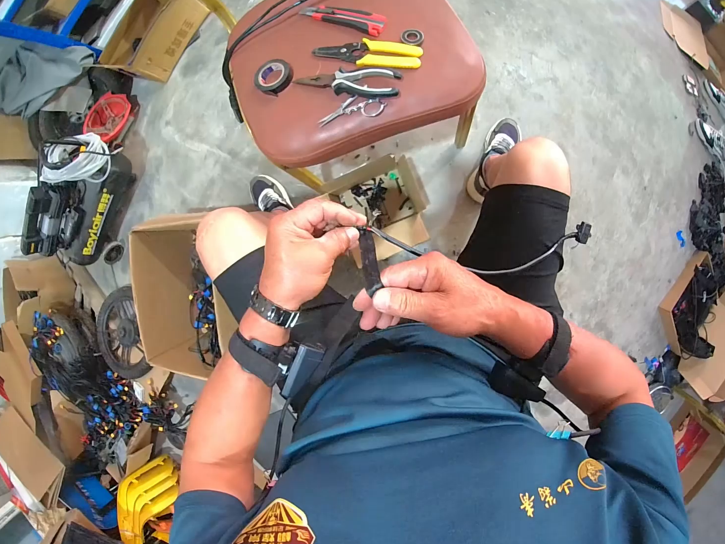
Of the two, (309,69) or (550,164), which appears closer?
(550,164)

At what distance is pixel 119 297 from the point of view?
0.97 metres

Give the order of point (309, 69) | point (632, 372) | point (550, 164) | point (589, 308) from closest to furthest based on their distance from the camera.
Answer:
point (632, 372) < point (550, 164) < point (309, 69) < point (589, 308)

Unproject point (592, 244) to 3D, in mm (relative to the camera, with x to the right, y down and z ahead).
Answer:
(739, -96, 767)

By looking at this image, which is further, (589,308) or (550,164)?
(589,308)

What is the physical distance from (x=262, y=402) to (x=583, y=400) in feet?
1.17

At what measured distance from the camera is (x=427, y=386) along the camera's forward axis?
0.27 metres

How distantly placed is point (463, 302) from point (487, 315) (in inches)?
1.07

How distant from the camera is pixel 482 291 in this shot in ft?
0.85

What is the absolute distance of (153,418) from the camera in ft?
3.15

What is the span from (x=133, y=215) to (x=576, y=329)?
1466 mm

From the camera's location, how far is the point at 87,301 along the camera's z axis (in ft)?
3.36

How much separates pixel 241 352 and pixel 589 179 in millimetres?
1034

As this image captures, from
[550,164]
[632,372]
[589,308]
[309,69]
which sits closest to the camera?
[632,372]

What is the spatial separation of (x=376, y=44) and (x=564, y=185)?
0.33 meters

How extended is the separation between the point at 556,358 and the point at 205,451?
1.229 ft

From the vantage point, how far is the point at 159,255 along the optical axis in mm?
784

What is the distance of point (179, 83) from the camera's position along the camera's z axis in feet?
2.92

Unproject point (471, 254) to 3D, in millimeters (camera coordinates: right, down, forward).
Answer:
(170, -28, 455)

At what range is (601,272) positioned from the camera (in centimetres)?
76.6

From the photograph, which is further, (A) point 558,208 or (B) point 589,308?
(B) point 589,308

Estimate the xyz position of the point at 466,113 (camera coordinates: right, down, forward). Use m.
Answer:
(0.238, -0.363, 0.598)

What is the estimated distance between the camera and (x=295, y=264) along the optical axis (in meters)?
0.28
